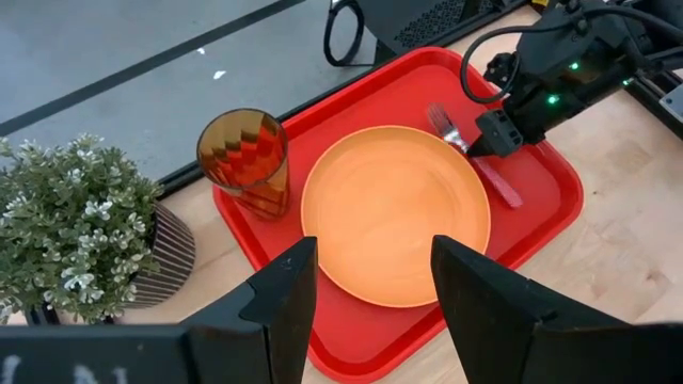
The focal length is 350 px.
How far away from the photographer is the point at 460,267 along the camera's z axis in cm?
8.5

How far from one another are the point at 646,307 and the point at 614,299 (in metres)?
0.04

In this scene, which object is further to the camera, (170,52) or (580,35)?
(170,52)

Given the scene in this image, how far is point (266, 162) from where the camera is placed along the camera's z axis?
1.433ft

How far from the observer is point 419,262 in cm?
45.4

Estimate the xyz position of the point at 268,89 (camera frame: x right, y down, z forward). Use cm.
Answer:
(-33.3, -46.5, 151.4)

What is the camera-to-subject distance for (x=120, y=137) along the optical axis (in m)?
1.40

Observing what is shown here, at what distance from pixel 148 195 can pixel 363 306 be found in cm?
27.7

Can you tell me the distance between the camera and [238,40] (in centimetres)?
160.1

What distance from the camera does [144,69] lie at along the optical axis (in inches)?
60.27

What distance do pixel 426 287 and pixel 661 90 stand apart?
1.736ft

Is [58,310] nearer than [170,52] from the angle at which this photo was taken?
Yes

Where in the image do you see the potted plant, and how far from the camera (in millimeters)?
[74, 230], 263 millimeters

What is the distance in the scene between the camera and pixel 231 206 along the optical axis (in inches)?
18.30

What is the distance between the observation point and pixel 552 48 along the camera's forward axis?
32.8 cm

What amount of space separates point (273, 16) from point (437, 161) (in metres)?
1.49

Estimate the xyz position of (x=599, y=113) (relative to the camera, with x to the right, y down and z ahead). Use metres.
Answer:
(0.423, -0.135, 0.566)

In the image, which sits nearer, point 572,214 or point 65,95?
point 572,214
